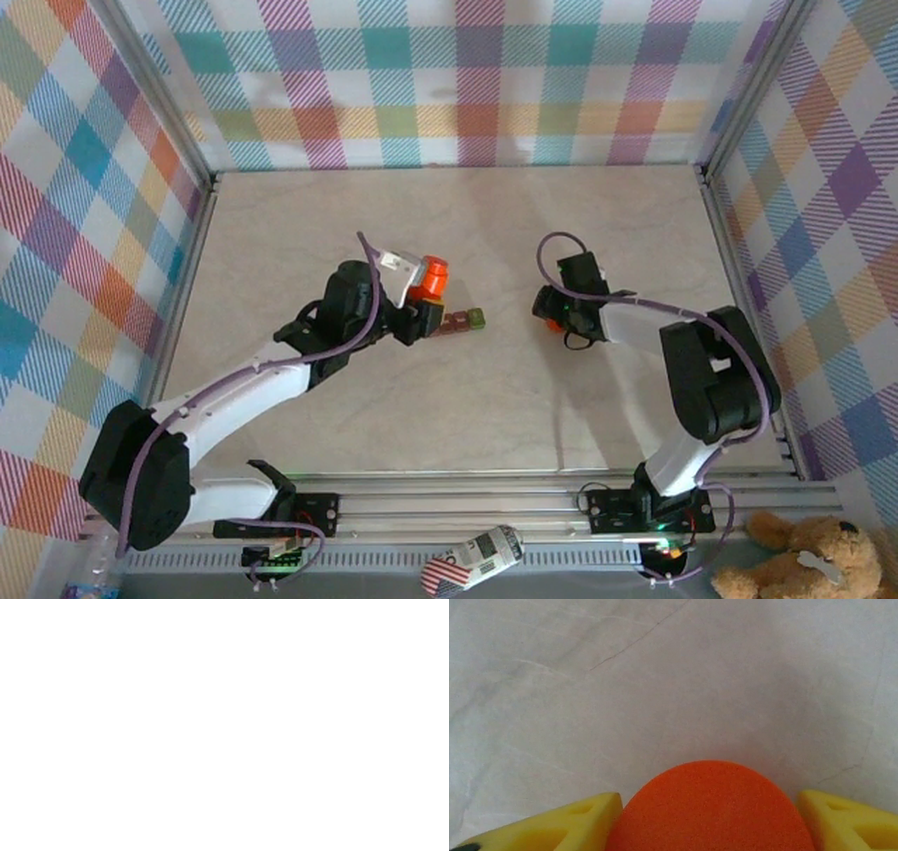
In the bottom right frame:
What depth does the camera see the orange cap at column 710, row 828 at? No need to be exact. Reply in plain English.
Somewhere near 7cm.

